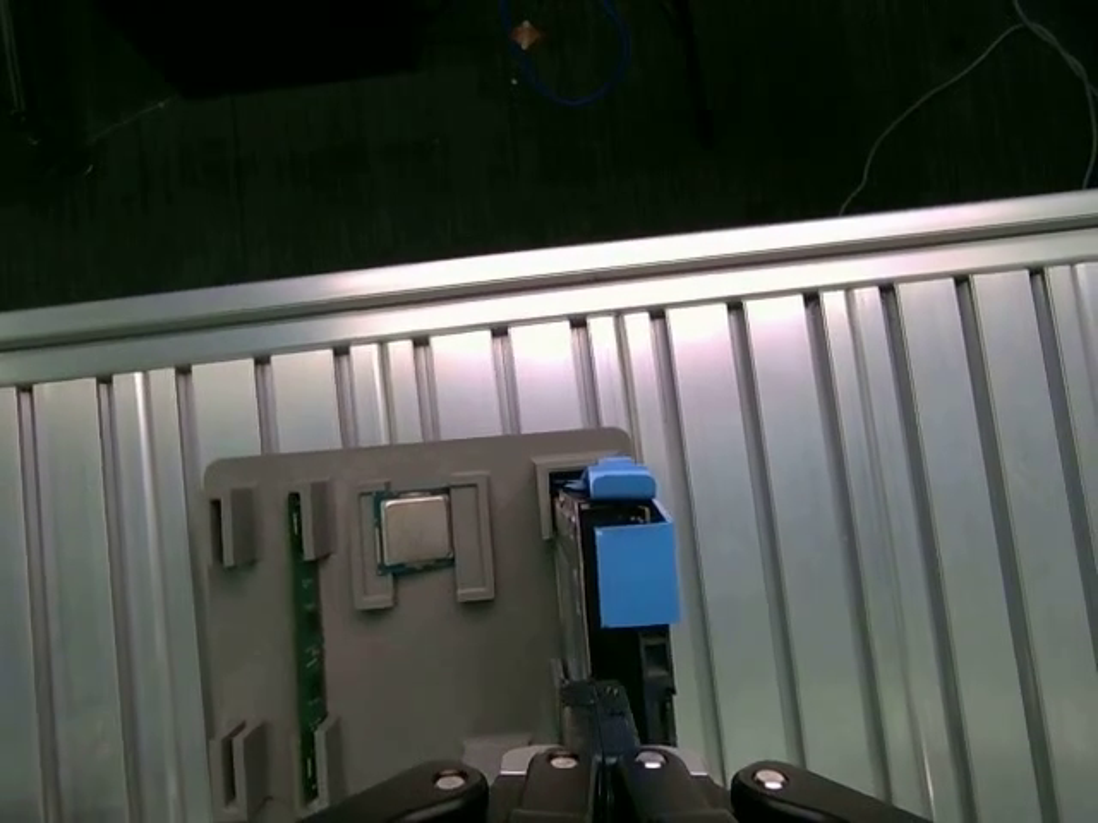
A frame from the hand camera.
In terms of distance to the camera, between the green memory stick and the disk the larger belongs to the green memory stick.
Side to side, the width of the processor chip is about three centimetres.
